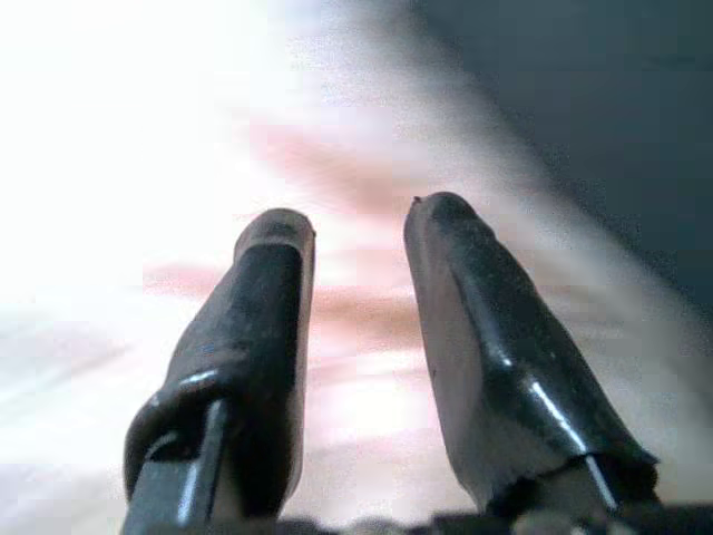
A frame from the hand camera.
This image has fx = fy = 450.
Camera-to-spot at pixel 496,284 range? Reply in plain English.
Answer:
Somewhere near 2.5 inches.
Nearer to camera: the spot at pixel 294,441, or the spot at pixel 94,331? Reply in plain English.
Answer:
The spot at pixel 294,441.
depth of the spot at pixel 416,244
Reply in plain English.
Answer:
The camera is 3.7 inches from the spot at pixel 416,244.
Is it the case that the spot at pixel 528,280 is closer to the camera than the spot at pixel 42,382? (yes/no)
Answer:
Yes.
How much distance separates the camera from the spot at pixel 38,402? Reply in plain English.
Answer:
I'd say 5.0 inches.
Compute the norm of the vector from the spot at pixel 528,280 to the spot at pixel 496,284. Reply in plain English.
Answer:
~0.3 inches
